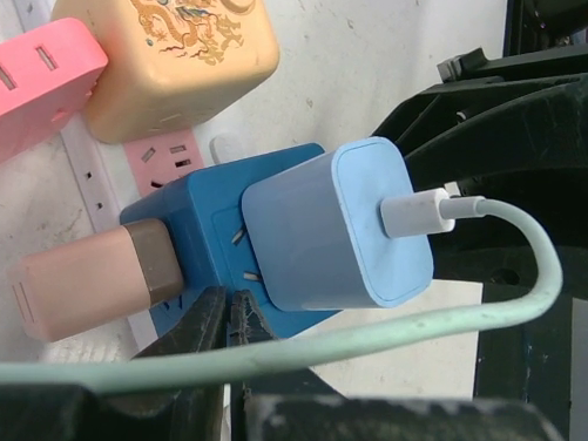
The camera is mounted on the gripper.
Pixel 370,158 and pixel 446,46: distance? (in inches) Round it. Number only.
13
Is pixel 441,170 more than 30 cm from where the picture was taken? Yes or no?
no
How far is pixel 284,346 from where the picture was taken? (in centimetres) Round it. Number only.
9
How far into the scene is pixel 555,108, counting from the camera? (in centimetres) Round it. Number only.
14
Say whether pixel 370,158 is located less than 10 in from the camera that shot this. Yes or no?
yes
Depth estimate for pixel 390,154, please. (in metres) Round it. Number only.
0.14
